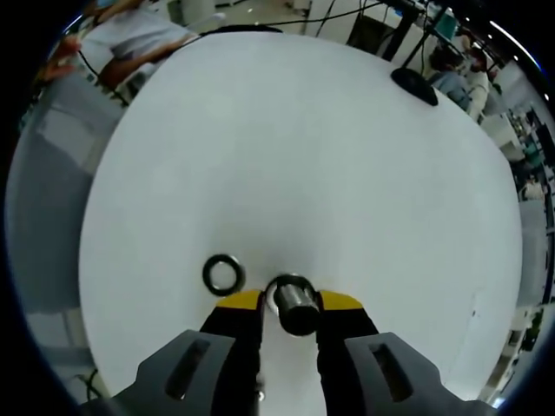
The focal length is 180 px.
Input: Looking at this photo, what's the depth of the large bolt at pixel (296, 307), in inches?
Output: Estimated at 2.9 inches.
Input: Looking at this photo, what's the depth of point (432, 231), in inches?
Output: Estimated at 5.9 inches.
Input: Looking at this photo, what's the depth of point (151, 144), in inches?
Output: Estimated at 6.3 inches.
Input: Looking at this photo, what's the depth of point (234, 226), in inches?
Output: Estimated at 5.6 inches.
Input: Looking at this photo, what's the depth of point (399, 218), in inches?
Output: Estimated at 6.0 inches.
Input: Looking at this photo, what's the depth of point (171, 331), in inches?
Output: Estimated at 4.6 inches.
